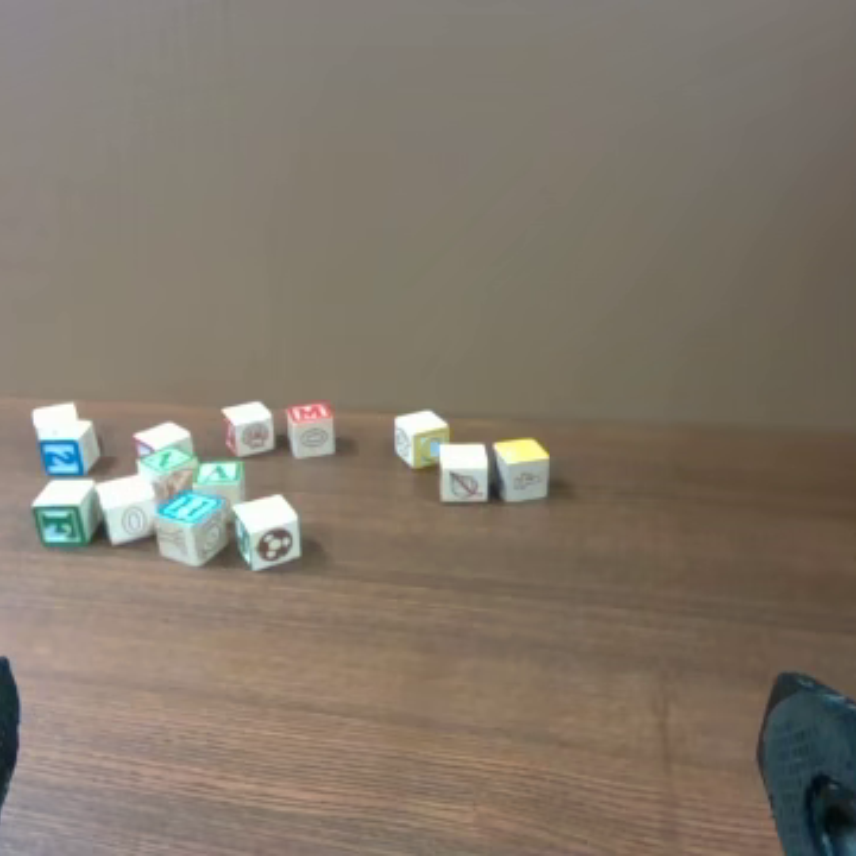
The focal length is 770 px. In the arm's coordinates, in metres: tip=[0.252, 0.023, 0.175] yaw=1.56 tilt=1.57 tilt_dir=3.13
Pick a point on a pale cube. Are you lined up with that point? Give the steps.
Pale cube: at (124, 495)
Where the gripper would land if lowered vertically: below the picture
Error right in the picture: about -0.166 m
Error up in the picture: about 0.334 m
Picture right, in the arm's axes = (cos(yaw), sin(yaw)) = (cos(1.56), sin(1.56)) = (0.011, 1.000)
Picture up, in the arm's axes = (-sin(yaw), cos(yaw)) = (-1.000, 0.011)
Move = error right * picture right + error up * picture up = -0.166 * (0.011, 1.000) + 0.334 * (-1.000, 0.011) = (-0.336, -0.162) m
New position = tip + move = (0.252, 0.023) + (-0.336, -0.162) = (-0.084, -0.139) m
Distance to move = sqrt((-0.336)^2 + (-0.162)^2) = 0.373 m
Lined up (within 0.02 m)? 0.373 >= 0.02, so no
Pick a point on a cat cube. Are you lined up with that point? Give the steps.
Cat cube: at (193, 514)
Where the gripper would land if lowered vertically: below the picture
Error right in the picture: about -0.118 m
Error up in the picture: about 0.312 m
Picture right, in the arm's axes = (cos(yaw), sin(yaw)) = (cos(1.56), sin(1.56)) = (0.011, 1.000)
Picture up, in the arm's axes = (-sin(yaw), cos(yaw)) = (-1.000, 0.011)
Move = error right * picture right + error up * picture up = -0.118 * (0.011, 1.000) + 0.312 * (-1.000, 0.011) = (-0.313, -0.115) m
New position = tip + move = (0.252, 0.023) + (-0.313, -0.115) = (-0.061, -0.092) m
Distance to move = sqrt((-0.313)^2 + (-0.115)^2) = 0.333 m
Lined up (within 0.02 m)? 0.333 >= 0.02, so no
